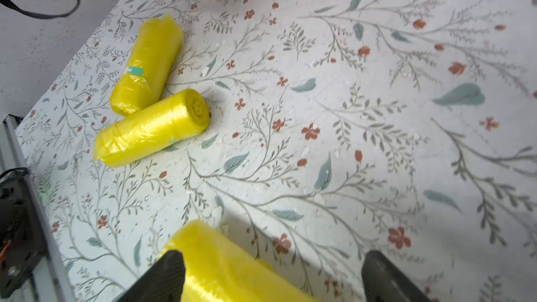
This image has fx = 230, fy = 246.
distance from fingertips to the yellow trash-bag roll near (137,92): 27.6 cm
the teal sticker left or right of hand: Left
TCP to the teal sticker along tool axis: 23.4 cm
